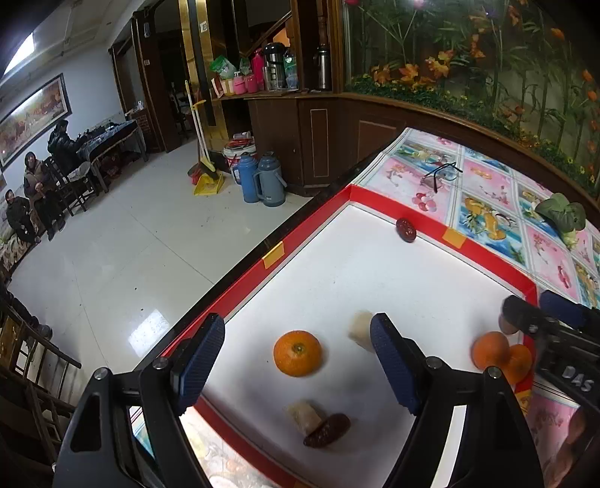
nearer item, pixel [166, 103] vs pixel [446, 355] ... Pixel [446, 355]
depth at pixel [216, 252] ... 1.4 m
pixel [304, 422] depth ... 0.1 m
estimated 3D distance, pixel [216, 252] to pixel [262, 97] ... 1.0 m
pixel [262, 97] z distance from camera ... 1.2 m
